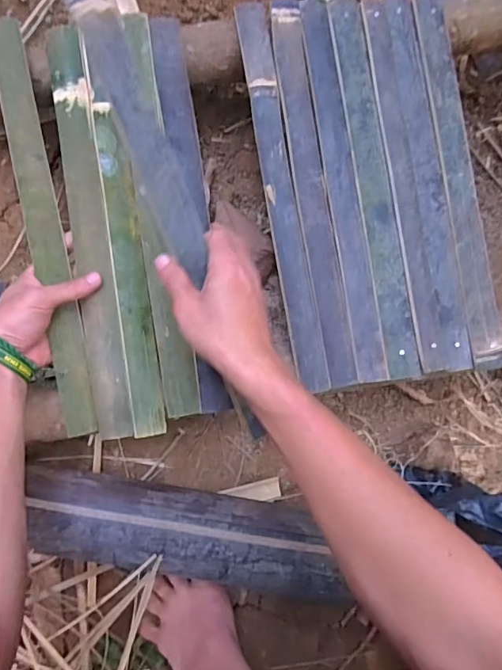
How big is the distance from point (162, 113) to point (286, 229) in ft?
0.56

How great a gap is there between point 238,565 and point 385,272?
0.33m

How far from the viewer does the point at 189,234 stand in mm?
420

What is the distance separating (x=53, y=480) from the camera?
463mm

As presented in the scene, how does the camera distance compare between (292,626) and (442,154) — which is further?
(292,626)

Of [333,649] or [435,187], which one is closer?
[435,187]

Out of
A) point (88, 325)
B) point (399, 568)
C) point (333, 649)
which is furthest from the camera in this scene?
point (333, 649)

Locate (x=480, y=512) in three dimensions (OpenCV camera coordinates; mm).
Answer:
(220, 171, 462)

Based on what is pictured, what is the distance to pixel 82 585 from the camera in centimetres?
53.9

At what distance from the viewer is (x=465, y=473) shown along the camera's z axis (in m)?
0.60

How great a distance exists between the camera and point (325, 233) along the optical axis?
1.613 feet

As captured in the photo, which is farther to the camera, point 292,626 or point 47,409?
point 292,626

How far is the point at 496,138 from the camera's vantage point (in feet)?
2.11

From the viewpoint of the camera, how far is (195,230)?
42.2cm

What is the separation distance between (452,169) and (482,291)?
0.435 feet

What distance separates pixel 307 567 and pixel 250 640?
0.17m

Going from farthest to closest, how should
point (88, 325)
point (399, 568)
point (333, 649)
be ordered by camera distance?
1. point (333, 649)
2. point (88, 325)
3. point (399, 568)

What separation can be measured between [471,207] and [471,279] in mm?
76

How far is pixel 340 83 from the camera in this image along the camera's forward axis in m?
0.51

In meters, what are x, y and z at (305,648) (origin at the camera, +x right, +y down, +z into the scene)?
(0.065, 0.379, 0.575)

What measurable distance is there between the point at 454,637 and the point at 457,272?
0.34 m

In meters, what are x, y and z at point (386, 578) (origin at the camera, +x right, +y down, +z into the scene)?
(0.087, 0.157, 0.308)

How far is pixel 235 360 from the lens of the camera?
1.190 ft
